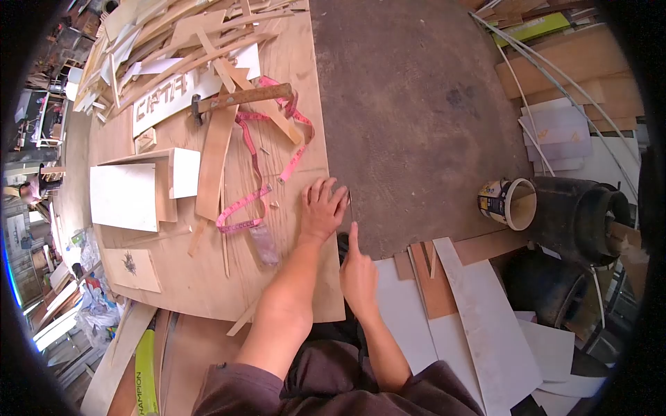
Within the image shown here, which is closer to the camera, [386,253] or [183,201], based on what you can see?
[183,201]

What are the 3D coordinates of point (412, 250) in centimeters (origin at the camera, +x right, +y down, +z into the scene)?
(51.9, 32.1, 125.8)

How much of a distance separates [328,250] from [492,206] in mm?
1160

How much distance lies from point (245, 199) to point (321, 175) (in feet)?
0.674

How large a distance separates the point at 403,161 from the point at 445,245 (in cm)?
61.6

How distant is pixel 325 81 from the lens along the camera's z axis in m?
1.199

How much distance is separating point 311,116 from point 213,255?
0.475 metres

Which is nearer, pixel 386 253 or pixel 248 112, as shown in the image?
pixel 248 112

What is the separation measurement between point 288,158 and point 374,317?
41.0 centimetres

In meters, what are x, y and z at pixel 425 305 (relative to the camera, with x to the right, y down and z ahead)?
(0.511, 0.571, 0.970)

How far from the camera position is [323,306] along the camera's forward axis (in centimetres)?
55.4

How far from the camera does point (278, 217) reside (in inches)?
20.69

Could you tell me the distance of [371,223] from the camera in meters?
1.285

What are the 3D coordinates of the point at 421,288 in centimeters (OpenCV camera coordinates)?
(51.6, 50.3, 106.2)

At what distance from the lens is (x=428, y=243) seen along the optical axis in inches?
49.76

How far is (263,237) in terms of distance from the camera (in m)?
0.501

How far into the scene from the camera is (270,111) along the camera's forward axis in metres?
0.487

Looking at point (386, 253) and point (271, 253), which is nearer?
point (271, 253)

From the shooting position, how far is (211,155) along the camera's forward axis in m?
0.483

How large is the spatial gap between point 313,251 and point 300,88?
401 millimetres

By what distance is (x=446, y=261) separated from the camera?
1.119 metres
